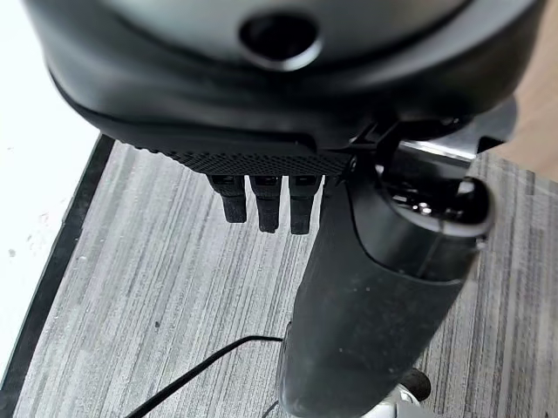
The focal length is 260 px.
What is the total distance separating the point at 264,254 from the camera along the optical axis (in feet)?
1.740

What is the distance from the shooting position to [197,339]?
51.0 centimetres

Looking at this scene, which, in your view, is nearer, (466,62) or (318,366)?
(466,62)

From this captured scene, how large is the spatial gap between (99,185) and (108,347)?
1.088ft

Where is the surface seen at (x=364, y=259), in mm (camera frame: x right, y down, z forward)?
(17, 10, 62)

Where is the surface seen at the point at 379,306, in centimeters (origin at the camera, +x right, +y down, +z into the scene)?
(2.2, 2.2, 6.7)

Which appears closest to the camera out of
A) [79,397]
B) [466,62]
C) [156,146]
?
[466,62]

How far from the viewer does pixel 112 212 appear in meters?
0.568

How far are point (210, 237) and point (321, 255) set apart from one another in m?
0.498

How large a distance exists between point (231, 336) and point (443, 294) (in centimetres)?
51.3

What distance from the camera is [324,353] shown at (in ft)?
0.257

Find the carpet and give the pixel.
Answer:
(157, 287)

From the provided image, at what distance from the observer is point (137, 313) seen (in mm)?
530

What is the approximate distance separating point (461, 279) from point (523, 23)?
50 mm

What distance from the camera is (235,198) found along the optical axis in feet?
0.454

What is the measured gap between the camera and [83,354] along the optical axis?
0.516 meters

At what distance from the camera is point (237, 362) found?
0.499 meters
